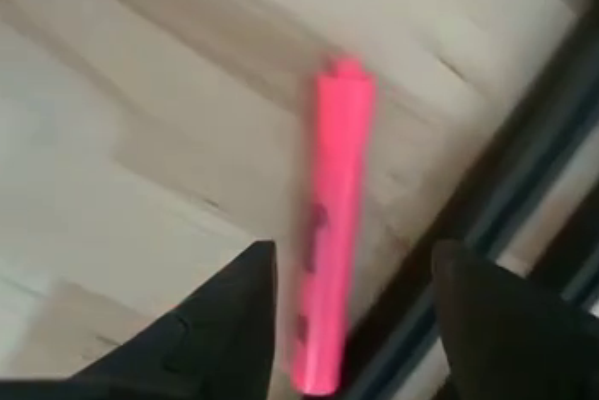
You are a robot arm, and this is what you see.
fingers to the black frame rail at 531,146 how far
0.116 metres.
